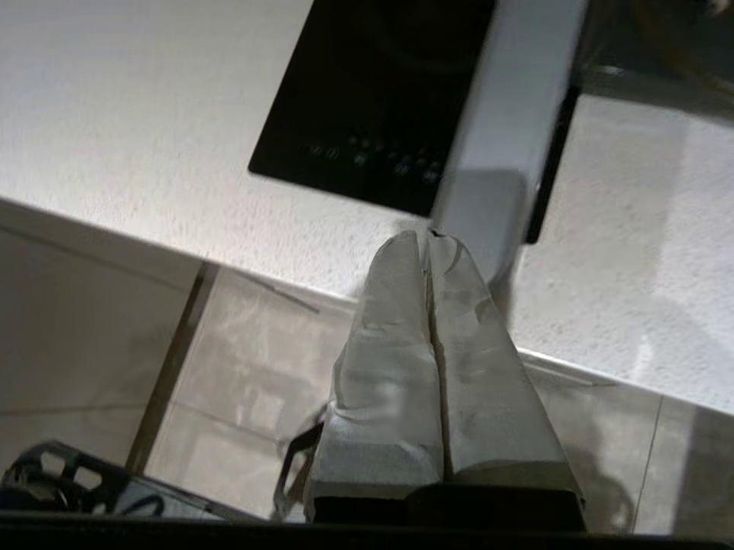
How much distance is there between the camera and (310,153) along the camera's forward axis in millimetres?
542

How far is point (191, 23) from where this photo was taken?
62.7 centimetres

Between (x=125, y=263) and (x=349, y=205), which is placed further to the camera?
(x=125, y=263)

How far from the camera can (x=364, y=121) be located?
535 mm

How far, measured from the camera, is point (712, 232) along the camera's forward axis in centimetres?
43.0

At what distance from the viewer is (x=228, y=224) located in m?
0.55

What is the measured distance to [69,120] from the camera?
636 mm

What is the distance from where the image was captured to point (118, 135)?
61.2cm

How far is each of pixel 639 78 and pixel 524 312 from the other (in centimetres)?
22.4

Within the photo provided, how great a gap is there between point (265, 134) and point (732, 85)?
17.42 inches

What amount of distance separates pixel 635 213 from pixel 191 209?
46.4 centimetres

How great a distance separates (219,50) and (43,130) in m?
0.26

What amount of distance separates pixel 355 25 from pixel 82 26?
1.285ft

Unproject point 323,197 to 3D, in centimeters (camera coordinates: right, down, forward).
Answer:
(-4.6, -8.3, 52.8)

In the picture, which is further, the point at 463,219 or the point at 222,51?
the point at 222,51

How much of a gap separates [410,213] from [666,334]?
0.849ft

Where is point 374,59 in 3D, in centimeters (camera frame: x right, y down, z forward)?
(0.8, -24.2, 54.9)

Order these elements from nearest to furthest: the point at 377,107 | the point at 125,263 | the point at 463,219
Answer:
the point at 463,219 → the point at 377,107 → the point at 125,263

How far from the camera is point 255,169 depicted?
554 millimetres

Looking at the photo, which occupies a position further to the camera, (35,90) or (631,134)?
(35,90)

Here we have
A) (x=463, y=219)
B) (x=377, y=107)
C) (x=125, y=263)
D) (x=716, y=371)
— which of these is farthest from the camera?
(x=125, y=263)

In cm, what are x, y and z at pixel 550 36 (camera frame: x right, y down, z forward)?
(7.0, -9.1, 18.4)

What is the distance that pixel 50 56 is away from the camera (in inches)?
26.39
